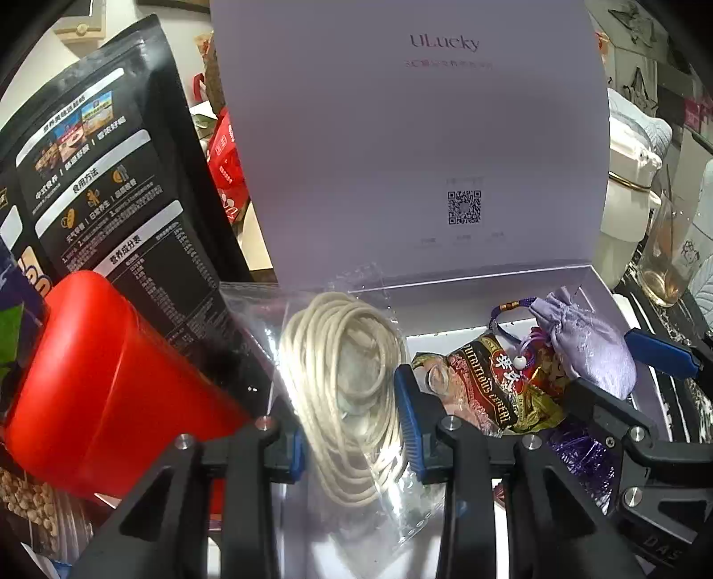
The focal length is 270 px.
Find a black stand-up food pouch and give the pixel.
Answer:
(112,178)

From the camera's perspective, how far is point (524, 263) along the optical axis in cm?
14.8

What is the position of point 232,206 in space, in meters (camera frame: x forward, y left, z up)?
(0.240, 0.121, 0.094)

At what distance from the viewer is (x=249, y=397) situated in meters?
0.19

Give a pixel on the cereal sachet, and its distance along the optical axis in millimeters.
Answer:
(490, 383), 119 millimeters

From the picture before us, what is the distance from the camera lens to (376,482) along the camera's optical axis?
0.09 meters

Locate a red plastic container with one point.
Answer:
(103, 392)

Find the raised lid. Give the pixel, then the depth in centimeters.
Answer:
[401, 134], 11.0 centimeters

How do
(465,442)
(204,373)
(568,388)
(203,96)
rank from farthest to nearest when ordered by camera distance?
(203,96)
(204,373)
(568,388)
(465,442)

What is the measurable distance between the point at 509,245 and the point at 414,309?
0.07 m

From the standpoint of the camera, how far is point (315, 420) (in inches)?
2.96

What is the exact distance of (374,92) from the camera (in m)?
0.10

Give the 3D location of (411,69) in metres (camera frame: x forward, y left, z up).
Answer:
(0.090, -0.026, 0.106)

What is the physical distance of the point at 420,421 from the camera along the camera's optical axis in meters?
0.08

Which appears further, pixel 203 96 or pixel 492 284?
pixel 203 96

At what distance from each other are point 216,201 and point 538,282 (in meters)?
0.22

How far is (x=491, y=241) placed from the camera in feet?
0.46

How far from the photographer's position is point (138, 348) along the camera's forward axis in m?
0.08

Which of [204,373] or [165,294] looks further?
[204,373]

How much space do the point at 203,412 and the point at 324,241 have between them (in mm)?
110

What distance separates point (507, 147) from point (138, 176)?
19.5cm
